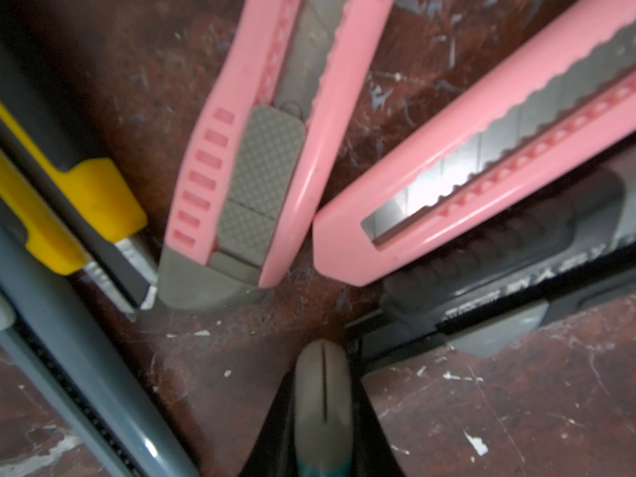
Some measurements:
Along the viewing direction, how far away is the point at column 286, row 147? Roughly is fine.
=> About 0.06 m from the camera.
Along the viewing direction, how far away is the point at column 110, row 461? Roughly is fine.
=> About 0.10 m from the camera.
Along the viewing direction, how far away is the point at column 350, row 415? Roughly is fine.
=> About 0.07 m from the camera.
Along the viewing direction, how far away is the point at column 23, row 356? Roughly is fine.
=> About 0.09 m from the camera.
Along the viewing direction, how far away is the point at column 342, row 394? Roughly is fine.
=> About 0.08 m from the camera.
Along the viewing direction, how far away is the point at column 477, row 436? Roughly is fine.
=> About 0.10 m from the camera.
